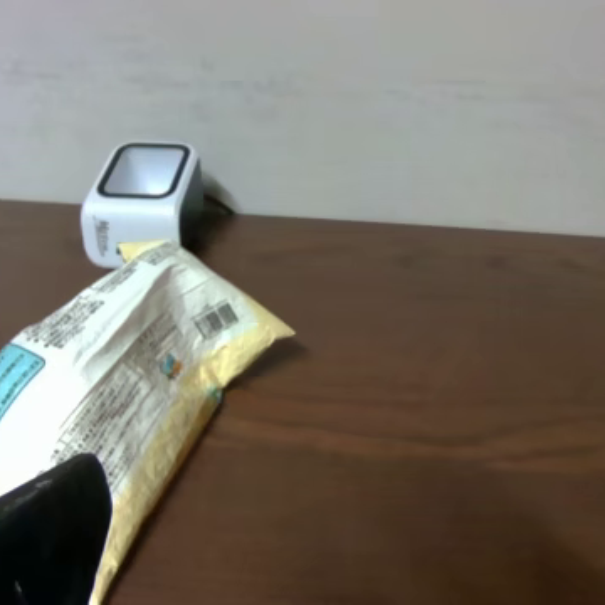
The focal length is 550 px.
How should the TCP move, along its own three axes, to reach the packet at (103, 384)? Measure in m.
Left: 0.137 m / down: 0.081 m / forward: 0.158 m.
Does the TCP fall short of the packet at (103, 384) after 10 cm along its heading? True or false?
True.
